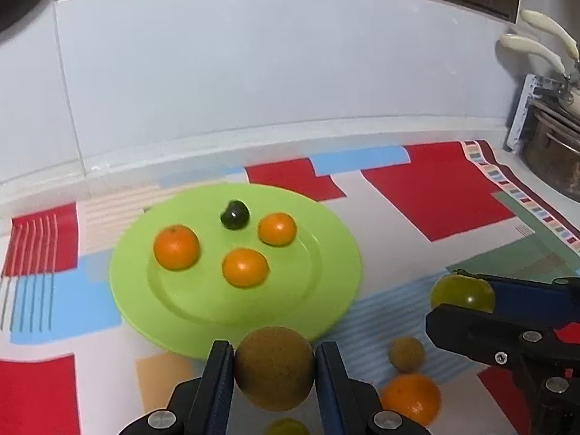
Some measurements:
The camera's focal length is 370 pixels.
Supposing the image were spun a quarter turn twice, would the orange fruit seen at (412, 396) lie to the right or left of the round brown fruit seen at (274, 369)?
Left.
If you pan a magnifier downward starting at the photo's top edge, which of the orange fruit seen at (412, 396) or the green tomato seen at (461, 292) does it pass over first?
The green tomato.
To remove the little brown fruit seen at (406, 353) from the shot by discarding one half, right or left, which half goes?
Right.
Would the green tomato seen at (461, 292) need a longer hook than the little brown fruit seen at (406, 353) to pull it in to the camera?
No.
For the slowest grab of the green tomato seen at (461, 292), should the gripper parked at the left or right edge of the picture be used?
Left.
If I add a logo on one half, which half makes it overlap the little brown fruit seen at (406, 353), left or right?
Right.
